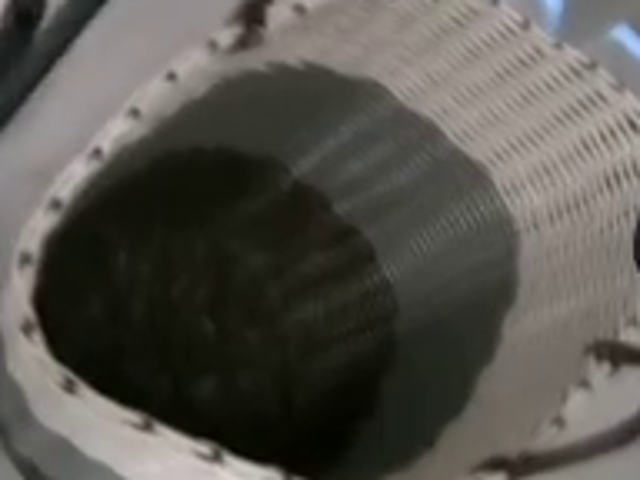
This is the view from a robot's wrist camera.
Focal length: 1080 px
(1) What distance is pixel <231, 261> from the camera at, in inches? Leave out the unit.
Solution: 43.0
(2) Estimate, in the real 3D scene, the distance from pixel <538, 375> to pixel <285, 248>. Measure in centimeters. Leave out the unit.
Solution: 35.5
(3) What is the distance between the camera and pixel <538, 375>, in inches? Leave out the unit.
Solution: 31.1
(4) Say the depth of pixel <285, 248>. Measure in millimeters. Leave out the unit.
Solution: 1080
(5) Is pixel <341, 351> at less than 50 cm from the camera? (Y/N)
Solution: N
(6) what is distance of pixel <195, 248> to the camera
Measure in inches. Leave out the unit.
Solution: 42.3
